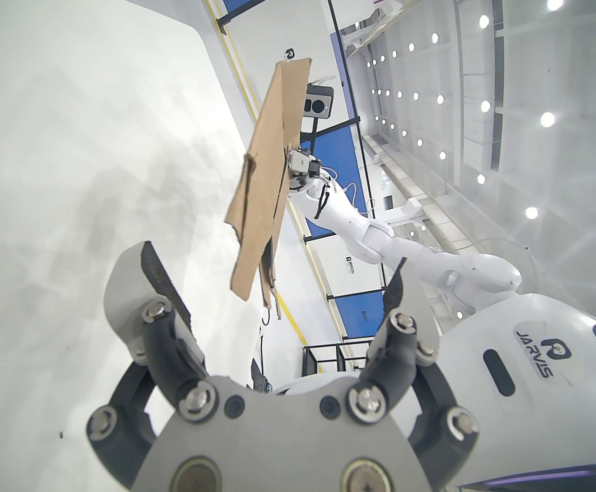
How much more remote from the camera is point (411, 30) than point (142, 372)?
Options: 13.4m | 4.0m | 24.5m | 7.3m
4.0m
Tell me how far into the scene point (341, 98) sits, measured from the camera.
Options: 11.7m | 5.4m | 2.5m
2.5m
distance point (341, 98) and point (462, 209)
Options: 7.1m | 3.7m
3.7m
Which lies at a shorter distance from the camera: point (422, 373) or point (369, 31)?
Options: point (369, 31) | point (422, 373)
point (422, 373)
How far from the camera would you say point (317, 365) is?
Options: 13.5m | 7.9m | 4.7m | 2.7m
2.7m
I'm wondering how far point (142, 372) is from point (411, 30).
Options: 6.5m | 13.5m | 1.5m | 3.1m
6.5m
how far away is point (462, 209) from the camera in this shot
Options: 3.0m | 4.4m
4.4m
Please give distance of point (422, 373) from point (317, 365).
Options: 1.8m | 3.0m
3.0m
